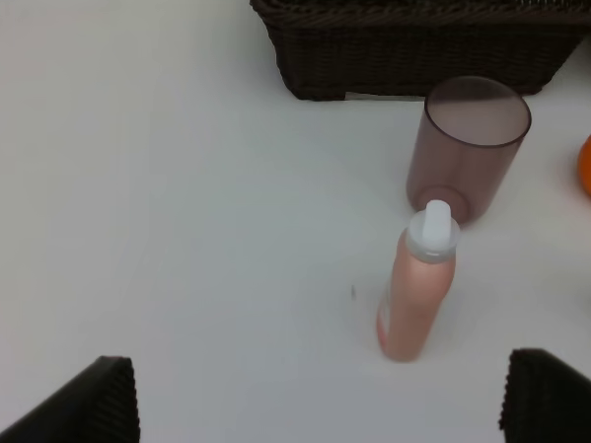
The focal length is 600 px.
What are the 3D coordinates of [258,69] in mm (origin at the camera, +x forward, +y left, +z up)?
(567, 34, 143)

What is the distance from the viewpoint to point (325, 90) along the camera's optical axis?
1.729 feet

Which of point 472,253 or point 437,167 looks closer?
point 437,167

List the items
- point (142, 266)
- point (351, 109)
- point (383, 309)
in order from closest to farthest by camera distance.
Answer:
point (383, 309)
point (142, 266)
point (351, 109)

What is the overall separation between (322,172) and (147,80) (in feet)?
0.62

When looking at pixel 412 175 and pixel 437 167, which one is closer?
pixel 437 167

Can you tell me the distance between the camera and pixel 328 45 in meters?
0.48

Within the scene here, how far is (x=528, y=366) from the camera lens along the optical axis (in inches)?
4.30

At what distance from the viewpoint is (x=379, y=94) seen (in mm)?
536

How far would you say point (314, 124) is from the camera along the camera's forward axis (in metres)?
0.53

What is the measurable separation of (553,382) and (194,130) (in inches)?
17.59

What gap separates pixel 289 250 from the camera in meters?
0.45

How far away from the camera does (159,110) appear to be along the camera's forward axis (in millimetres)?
528

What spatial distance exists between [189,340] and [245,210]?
4.52 inches

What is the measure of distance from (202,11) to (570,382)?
1.923 ft

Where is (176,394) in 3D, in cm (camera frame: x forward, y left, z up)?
(37.8, 7.5, -10.8)

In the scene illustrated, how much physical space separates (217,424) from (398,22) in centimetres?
31.1

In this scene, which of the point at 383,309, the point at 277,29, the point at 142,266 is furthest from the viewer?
the point at 277,29

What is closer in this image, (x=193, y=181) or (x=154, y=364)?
(x=154, y=364)

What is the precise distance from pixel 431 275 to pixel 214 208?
0.20 m

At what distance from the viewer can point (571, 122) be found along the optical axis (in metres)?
0.54

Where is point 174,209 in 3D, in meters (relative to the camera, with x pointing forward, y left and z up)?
(0.464, 0.094, 0.009)

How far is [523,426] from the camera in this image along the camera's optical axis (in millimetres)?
112
